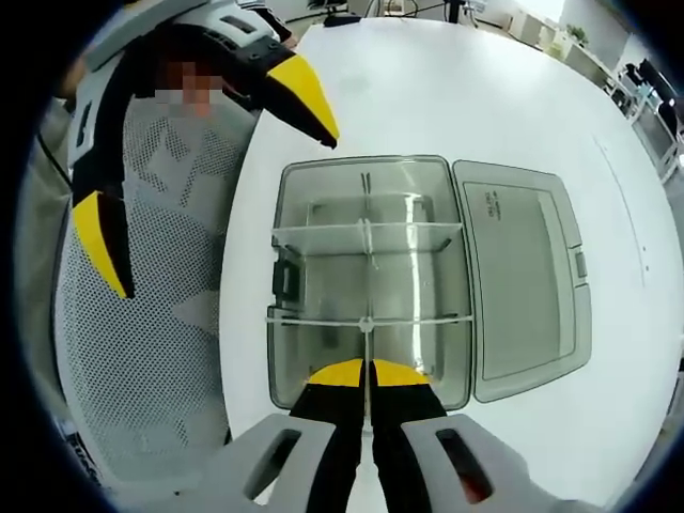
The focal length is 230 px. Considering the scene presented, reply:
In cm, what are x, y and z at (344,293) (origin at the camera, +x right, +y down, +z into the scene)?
(-1.0, 2.5, 16.8)

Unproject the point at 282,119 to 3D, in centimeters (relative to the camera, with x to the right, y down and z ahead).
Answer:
(-3.9, -7.2, 9.5)

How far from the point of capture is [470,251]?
128 millimetres

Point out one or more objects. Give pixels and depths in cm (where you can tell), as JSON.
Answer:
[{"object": "thin clear divider", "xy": [367, 363]}, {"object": "white table", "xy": [449, 96], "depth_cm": 21.6}, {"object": "mesh chair", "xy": [139, 321]}, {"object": "clear plastic box", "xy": [321, 257]}]

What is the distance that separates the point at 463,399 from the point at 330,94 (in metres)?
0.336

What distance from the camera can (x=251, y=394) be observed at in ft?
0.501

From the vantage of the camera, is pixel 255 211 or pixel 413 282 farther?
pixel 255 211

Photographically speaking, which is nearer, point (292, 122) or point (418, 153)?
point (292, 122)

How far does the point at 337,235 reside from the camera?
136 millimetres

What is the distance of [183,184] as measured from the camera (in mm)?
180

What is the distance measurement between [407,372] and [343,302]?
3.35 inches

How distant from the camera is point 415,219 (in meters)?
0.177

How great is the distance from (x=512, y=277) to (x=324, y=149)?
0.205 metres

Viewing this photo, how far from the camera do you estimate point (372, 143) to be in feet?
0.662

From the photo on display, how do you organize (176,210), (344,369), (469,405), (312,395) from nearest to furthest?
(312,395)
(344,369)
(469,405)
(176,210)

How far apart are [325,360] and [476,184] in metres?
0.172

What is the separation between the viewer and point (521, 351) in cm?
12.3

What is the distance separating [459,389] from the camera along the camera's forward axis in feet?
0.356
